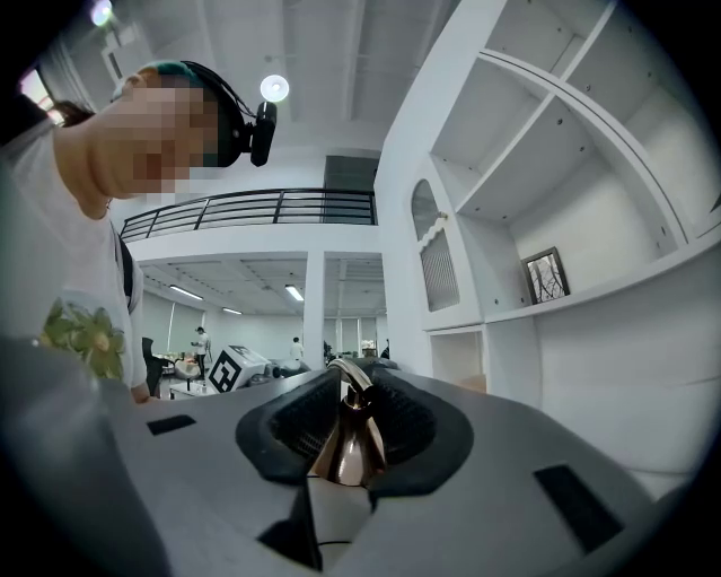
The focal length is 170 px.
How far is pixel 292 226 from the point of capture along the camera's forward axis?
2185 mm

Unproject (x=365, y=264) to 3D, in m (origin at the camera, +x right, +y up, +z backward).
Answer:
(0.074, 0.391, -2.785)

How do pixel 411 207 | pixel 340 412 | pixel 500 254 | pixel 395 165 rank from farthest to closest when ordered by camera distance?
pixel 395 165
pixel 411 207
pixel 500 254
pixel 340 412

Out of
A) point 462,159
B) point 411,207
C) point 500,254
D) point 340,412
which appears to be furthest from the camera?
point 411,207

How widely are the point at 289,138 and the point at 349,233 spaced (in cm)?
263.1

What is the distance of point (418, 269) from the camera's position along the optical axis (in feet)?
2.242

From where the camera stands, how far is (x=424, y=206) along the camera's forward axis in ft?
1.992

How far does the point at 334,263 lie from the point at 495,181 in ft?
8.189

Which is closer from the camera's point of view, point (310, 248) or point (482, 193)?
point (482, 193)

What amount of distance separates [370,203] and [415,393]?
296.4 centimetres

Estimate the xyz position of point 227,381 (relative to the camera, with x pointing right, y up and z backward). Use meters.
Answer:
(-0.172, -0.120, -0.172)

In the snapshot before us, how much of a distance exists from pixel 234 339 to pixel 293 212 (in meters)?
5.118

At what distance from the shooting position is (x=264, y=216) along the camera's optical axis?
7.936 feet

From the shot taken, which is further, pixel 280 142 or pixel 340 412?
pixel 280 142

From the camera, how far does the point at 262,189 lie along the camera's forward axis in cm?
266.3

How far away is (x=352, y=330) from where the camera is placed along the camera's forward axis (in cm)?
531.2

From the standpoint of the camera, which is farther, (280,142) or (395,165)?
(280,142)

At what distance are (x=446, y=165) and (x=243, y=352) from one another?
0.814 m

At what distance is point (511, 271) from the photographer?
0.421 metres

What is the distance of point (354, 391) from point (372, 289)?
12.264 feet

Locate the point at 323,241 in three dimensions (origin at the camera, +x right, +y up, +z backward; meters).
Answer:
(-0.492, 0.625, -2.175)

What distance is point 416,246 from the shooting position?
689 mm

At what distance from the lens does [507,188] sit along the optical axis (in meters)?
0.326
